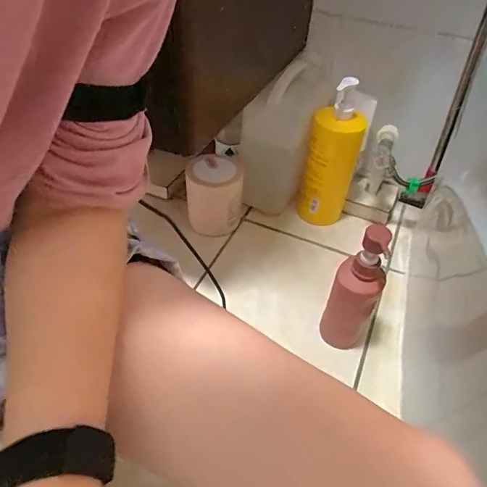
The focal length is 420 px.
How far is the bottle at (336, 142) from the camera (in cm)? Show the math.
Edges: (352, 76), (314, 225)
Actual span ~ 28.7 cm
Apparent span = sqrt((352 - 314)**2 + (225 - 76)**2) = 154 px
Depth = focal length * actual span / apparent span = 420 * 28.7 / 154 = 78.3 cm
